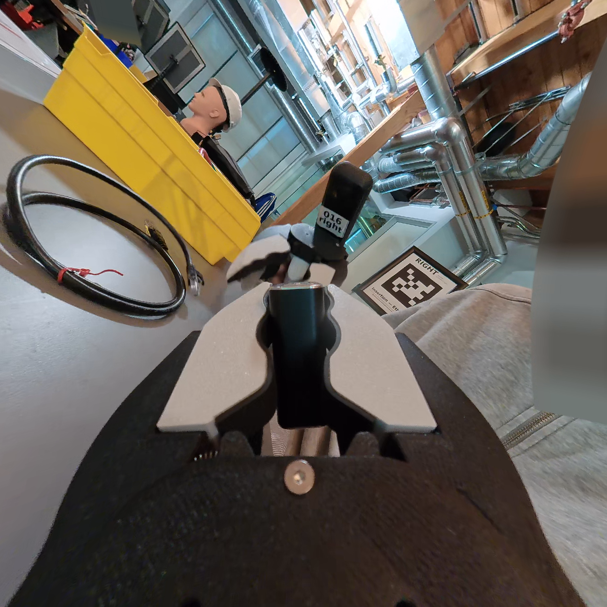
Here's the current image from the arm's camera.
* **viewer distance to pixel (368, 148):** 275.4cm
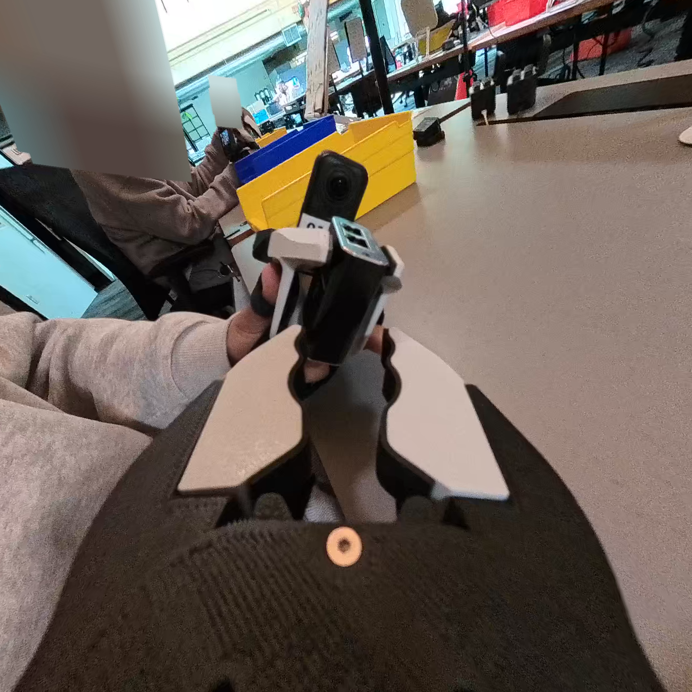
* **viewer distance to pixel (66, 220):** 89.8cm
